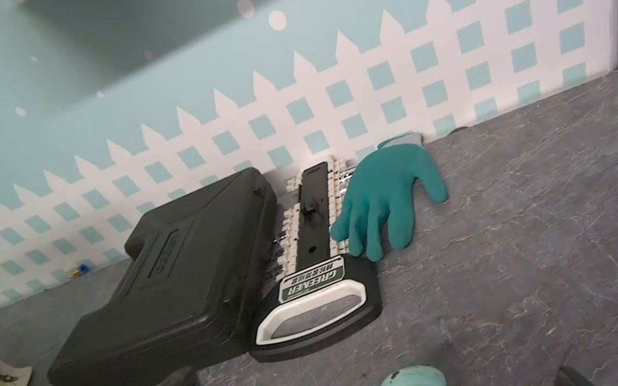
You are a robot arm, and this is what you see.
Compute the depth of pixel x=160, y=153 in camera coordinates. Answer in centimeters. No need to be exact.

around 58 cm

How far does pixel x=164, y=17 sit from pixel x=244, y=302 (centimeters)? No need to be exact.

around 33 cm

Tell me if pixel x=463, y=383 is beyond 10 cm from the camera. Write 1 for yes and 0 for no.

1

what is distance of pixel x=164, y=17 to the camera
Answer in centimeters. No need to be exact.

around 47 cm

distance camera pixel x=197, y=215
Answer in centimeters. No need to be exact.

around 49 cm

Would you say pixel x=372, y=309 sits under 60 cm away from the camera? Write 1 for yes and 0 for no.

1

